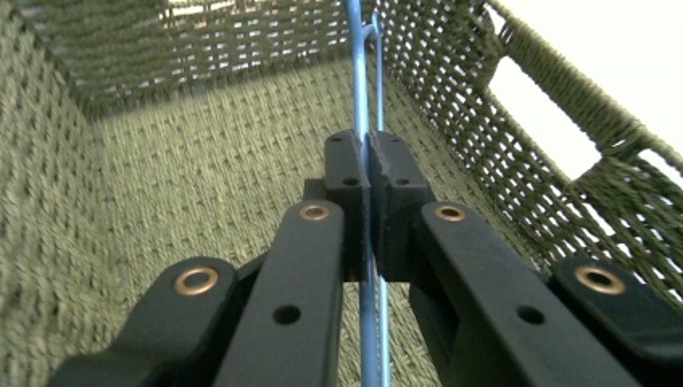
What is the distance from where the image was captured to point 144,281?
21.0 cm

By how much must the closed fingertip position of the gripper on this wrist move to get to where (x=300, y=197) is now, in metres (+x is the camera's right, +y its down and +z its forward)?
(-0.034, 0.007, 0.140)

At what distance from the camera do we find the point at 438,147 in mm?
284

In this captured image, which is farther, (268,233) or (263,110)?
(263,110)

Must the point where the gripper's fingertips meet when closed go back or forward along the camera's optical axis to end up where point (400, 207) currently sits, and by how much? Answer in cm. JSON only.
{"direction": "back", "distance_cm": 2.0}

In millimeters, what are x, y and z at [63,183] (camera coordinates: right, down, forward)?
(-152, -6, 190)

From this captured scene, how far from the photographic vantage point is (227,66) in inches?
11.69

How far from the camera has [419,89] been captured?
11.55 inches

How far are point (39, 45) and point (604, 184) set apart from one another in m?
0.333

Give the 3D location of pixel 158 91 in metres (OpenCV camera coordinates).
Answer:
(-0.148, -0.083, 0.282)

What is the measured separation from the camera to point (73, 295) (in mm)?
162

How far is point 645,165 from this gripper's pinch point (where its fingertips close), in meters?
0.137

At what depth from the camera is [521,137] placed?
0.216m

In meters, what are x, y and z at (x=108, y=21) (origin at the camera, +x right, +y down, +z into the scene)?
(-0.155, -0.115, 0.231)

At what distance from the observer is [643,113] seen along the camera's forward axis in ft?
1.141

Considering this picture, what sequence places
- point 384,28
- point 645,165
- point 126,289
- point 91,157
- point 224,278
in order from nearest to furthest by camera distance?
point 224,278, point 645,165, point 126,289, point 91,157, point 384,28

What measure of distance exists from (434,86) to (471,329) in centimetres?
24.7

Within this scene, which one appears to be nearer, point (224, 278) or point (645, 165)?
point (224, 278)

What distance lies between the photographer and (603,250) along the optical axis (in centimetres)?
19.0

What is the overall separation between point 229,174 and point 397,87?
0.167 metres

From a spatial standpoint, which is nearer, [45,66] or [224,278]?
[224,278]

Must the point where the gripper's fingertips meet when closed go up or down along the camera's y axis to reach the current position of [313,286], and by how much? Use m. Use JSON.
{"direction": "down", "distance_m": 0.020}

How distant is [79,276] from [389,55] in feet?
0.919

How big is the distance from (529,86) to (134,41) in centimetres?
35.0

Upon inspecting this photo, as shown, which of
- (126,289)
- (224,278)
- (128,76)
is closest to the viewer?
(224,278)

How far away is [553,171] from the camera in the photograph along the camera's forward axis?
0.202 metres

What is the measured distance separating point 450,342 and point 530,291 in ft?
0.068
